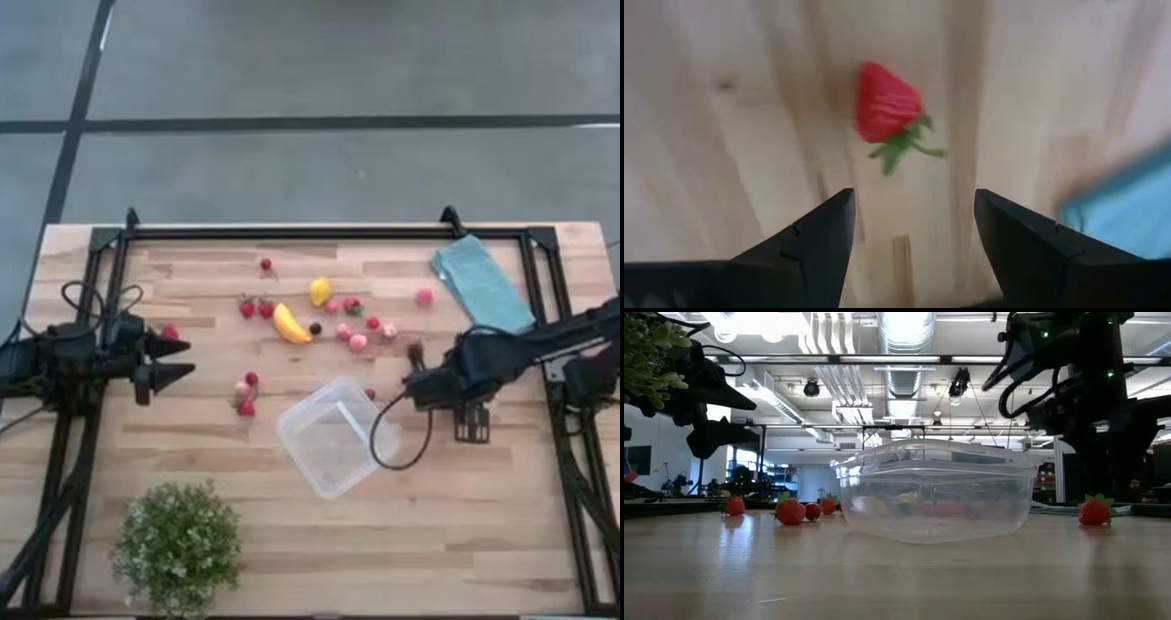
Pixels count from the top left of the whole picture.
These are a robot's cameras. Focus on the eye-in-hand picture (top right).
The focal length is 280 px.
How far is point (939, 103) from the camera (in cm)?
14.2
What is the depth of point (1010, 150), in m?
0.16
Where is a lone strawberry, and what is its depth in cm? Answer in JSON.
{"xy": [886, 108], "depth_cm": 12.5}
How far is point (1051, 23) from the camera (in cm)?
13.3
